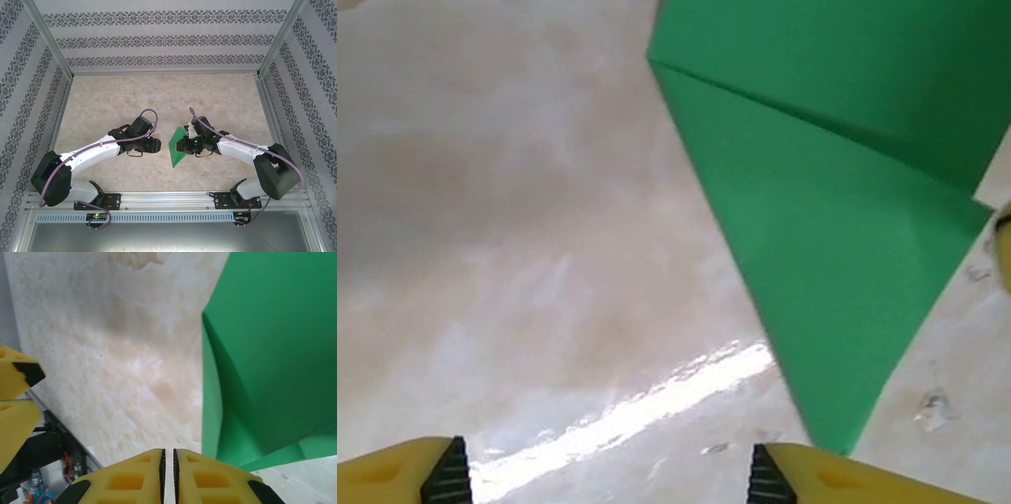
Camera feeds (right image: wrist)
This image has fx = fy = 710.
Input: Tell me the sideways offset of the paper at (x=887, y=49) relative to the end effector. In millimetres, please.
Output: 70 millimetres right
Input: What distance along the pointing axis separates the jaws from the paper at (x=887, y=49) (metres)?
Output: 0.110 metres
